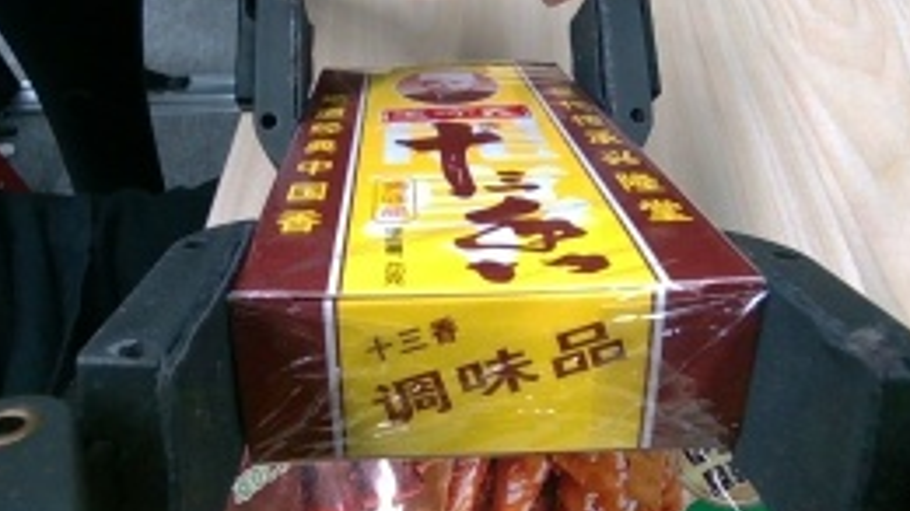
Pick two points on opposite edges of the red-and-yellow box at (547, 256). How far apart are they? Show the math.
Real size ≈ 5.5 cm
Edge pixels: (244, 267), (734, 250)
Size in the image = √((734 − 244)² + (267 − 250)²) = 490 px
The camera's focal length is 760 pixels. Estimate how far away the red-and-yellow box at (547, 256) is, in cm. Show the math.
Depth = focal length × real size / size in the image = 760 × 5.5 / 490 = 8.5 cm
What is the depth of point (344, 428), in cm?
8.4
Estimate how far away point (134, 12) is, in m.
0.427
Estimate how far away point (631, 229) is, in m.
0.091
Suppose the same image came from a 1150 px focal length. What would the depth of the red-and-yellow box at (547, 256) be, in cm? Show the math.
Depth = focal length × real size / size in the image = 1150 × 5.5 / 490 = 12.9 cm
